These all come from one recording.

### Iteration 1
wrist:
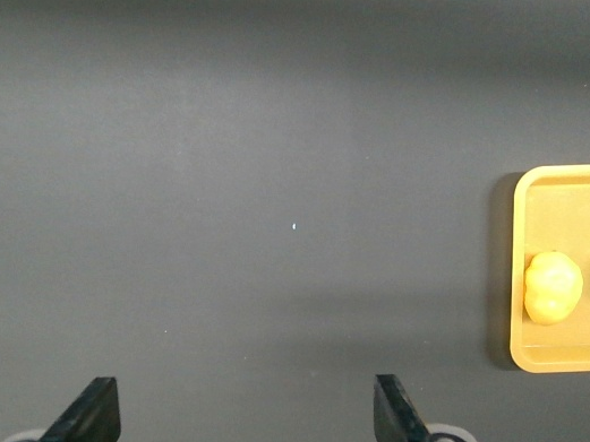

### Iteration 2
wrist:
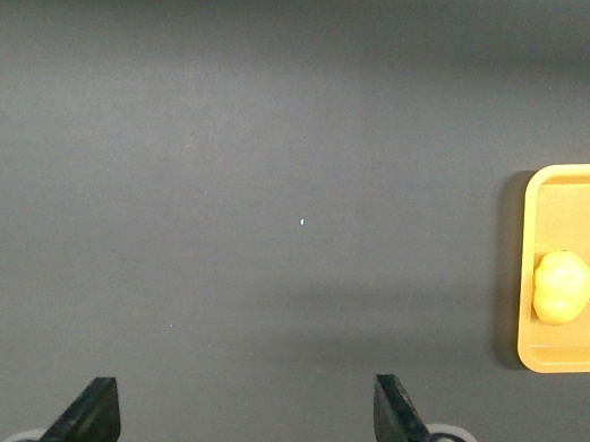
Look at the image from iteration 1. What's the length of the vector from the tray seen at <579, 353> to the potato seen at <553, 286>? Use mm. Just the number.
129

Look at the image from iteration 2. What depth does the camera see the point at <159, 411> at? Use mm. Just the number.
574

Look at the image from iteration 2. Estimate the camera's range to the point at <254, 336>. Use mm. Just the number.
571

